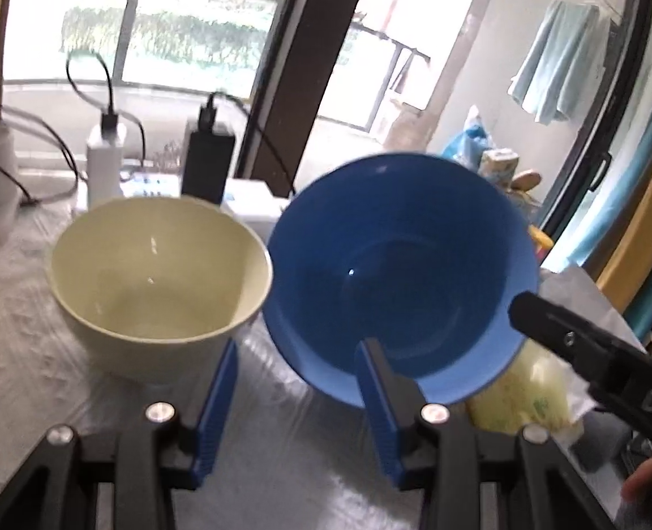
In this photo, of point (x=493, y=349) and point (x=89, y=511), the one closer to the camera is point (x=89, y=511).
In camera coordinates, point (x=63, y=409) has a depth of 13.3 centimetres.
Of point (x=408, y=47) and point (x=194, y=155), the one nearer the lens is point (x=194, y=155).
Point (x=107, y=362) lies at roughly 13.8 centimetres from the camera.
